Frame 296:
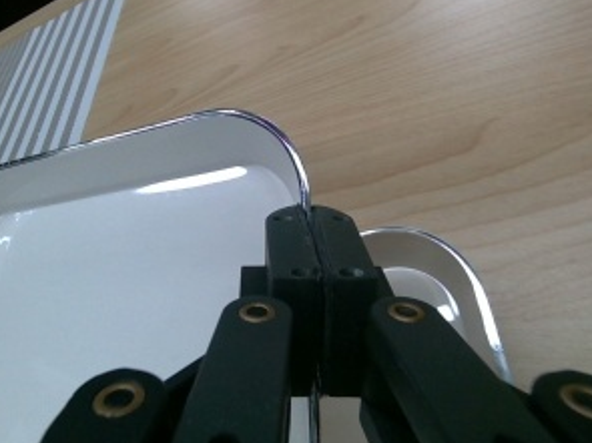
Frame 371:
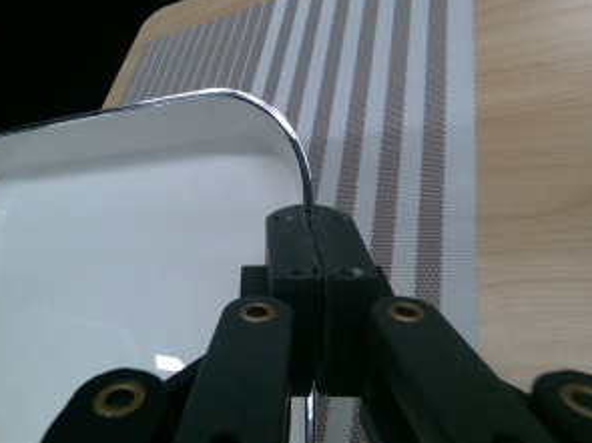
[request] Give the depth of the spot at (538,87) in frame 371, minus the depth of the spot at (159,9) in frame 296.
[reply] -14.6 centimeters
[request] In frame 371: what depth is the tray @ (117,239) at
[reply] 16.3 centimeters
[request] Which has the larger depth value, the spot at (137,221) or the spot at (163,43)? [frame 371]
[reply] The spot at (163,43)
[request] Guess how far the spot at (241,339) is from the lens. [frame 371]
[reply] 6.2 centimeters
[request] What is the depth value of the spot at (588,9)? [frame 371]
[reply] 23.4 centimeters
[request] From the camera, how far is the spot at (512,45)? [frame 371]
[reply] 24.3 centimeters
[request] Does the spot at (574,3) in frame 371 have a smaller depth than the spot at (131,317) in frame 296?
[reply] Nope
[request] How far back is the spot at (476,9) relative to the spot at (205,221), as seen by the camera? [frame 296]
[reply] 7.4 centimeters
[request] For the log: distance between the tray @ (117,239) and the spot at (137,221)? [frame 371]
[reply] 1.1 centimeters
